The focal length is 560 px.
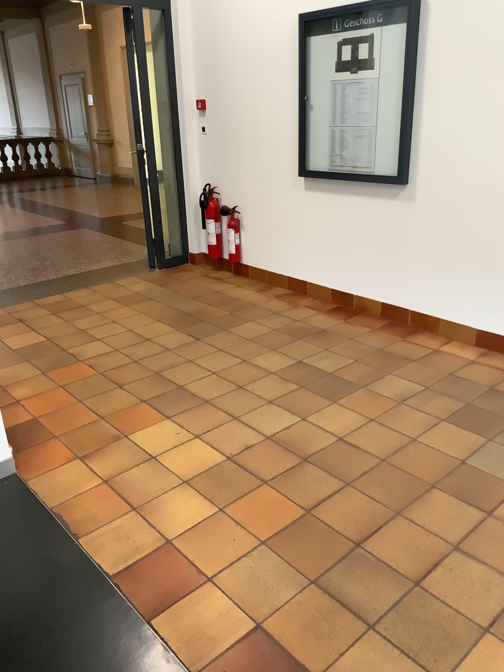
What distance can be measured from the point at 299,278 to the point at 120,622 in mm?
3464

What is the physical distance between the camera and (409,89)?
11.7 feet

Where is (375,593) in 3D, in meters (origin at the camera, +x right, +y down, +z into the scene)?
(0.41, 0.87, 1.84)

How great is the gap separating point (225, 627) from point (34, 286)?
3959mm

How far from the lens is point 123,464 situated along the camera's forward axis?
8.32 ft

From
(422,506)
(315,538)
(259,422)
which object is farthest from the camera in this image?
(259,422)

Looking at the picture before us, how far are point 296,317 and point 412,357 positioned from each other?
1.00 meters

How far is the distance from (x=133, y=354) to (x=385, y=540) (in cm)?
213

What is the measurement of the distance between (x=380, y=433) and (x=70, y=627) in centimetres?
161

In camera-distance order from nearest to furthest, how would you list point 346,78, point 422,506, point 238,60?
point 422,506
point 346,78
point 238,60

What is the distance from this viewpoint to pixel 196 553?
2.02 meters

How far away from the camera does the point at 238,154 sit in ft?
16.2

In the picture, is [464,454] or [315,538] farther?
[464,454]

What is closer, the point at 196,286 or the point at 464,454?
the point at 464,454

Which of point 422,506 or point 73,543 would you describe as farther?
point 422,506

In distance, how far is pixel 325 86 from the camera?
401 centimetres

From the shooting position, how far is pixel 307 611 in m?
1.78

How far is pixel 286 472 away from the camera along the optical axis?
2467 mm

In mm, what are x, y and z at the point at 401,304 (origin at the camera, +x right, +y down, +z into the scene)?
(1109, -178, 4109)

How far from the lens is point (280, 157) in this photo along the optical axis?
453cm

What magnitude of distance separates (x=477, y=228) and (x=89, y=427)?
258 centimetres

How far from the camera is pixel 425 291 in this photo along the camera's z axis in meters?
3.90

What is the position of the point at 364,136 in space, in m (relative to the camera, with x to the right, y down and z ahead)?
(0.79, -1.34, 3.89)
